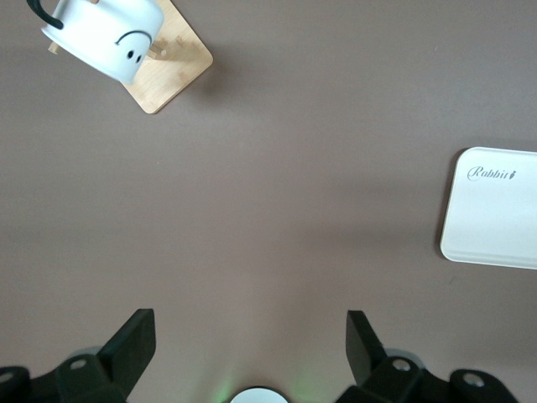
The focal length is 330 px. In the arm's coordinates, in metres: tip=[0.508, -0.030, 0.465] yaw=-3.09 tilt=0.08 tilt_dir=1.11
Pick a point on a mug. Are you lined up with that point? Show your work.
Mug: pixel (111, 34)
Where the gripper would land: (275, 198)
Gap right in the picture ~ -0.148 m
Gap up in the picture ~ 0.204 m
Picture right, in the arm's axes = (cos(yaw), sin(yaw)) = (cos(-3.09), sin(-3.09)) = (-0.999, -0.052)
Picture up, in the arm's axes = (-sin(yaw), cos(yaw)) = (0.052, -0.999)
Move = gap right * picture right + gap up * picture up = -0.148 * (-0.999, -0.052) + 0.204 * (0.052, -0.999) = (0.158, -0.196) m
Goal = tip + move = (0.508, -0.030) + (0.158, -0.196) = (0.666, -0.226) m
Length of the move = sqrt(0.158**2 + (-0.196)**2) = 0.252 m
Lined up (within 0.02 m)? 0.252 >= 0.02, so no
